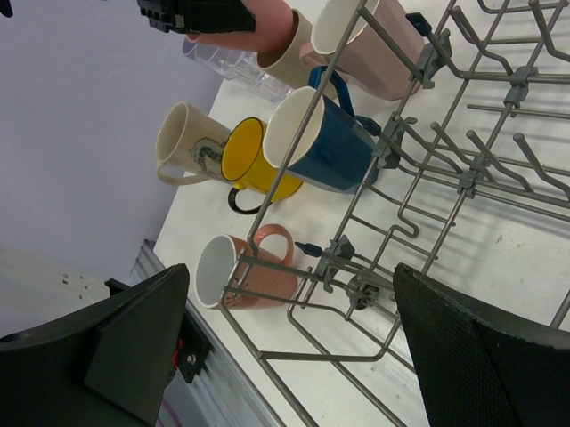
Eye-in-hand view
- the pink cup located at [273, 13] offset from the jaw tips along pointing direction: 31.6 centimetres.
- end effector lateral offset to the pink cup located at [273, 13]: 1.8 centimetres to the left.
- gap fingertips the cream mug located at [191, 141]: 37.0 centimetres.
